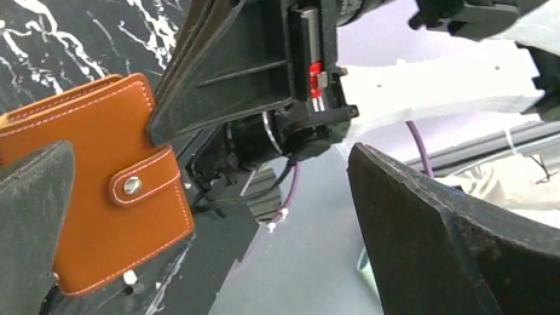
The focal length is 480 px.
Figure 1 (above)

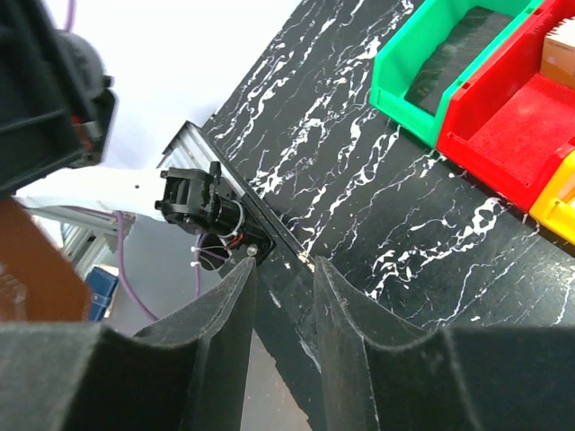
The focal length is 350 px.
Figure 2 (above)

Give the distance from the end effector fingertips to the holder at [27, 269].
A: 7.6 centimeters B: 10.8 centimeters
B
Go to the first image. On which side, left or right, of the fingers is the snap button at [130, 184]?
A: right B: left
B
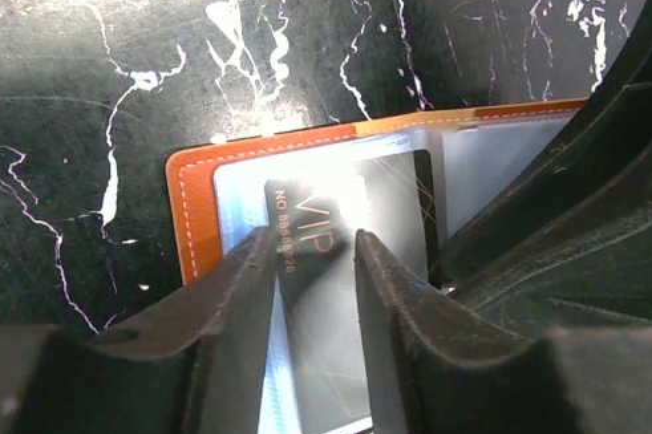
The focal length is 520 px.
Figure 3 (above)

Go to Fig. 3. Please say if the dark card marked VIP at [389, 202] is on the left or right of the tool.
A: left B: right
B
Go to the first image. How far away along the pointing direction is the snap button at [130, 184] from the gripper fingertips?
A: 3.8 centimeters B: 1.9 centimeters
A
